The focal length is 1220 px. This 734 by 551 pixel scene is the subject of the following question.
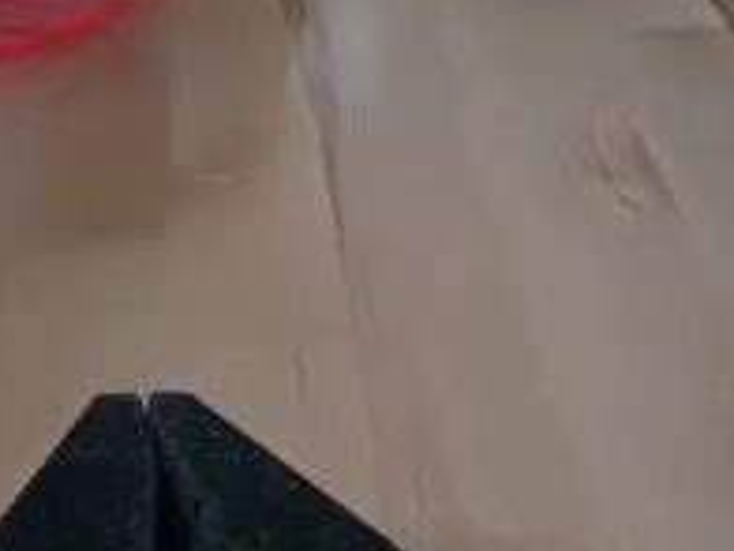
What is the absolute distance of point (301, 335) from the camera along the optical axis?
31.2 centimetres

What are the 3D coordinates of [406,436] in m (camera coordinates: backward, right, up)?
(-0.288, 0.007, -0.037)

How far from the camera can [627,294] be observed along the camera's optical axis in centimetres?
33.3

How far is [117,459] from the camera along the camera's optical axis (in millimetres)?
88

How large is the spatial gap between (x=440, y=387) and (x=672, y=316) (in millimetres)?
65

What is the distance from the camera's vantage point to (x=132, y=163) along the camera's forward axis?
0.37 meters

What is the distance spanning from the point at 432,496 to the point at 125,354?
83mm

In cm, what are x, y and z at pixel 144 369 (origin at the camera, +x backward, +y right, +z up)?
(-30.0, -5.5, -2.3)

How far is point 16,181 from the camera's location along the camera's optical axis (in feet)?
1.17

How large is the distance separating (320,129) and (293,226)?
52 mm

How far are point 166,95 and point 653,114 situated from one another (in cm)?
14.9

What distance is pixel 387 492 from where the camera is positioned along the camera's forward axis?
0.28m

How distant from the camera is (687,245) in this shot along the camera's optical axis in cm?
35.0

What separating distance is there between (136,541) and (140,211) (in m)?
0.28

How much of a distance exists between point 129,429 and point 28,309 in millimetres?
229

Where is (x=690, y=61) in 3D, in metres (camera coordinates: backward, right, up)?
(-0.425, 0.099, 0.069)

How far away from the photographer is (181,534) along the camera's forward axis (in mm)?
84

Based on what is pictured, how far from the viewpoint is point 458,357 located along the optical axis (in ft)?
1.02
